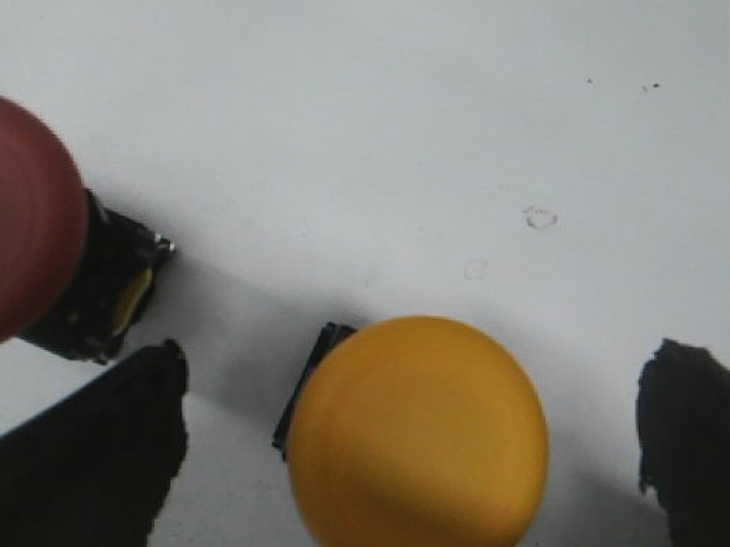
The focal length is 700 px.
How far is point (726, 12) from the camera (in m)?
0.214
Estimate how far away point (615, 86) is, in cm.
20.3
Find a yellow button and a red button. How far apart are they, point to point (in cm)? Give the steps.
Yellow button: at (419, 453), depth ≈ 10.2 cm
Red button: at (6, 243), depth ≈ 9.6 cm
Offset across the image ≈ 6.4 cm
Depth offset = 10.2 − 9.6 = 0.6 cm
Total distance = √(offset across the image² + depth offset²) = √(6.4² + 0.6²) = 6.4 cm
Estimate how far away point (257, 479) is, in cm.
16.7
